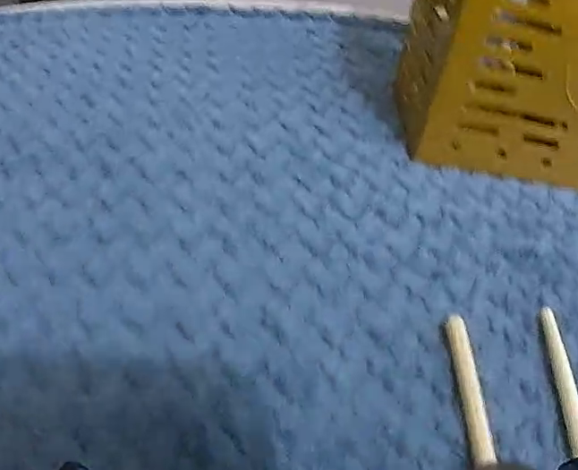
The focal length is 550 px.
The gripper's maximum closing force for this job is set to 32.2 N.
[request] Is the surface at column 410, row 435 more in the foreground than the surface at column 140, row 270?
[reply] yep
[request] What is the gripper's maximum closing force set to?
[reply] 32.2 N
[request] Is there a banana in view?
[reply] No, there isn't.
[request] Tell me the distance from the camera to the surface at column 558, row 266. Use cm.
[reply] About 20.0 cm from the camera.
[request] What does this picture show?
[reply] A blue textured cloth surface with a yellowish slotted holder at the upper right and two pale, thin sticks at the lower right.
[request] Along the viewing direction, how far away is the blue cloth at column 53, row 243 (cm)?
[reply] It's 18.3 cm away.
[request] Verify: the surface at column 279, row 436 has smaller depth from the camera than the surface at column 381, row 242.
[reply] yep
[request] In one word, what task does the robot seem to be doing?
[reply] Unclear
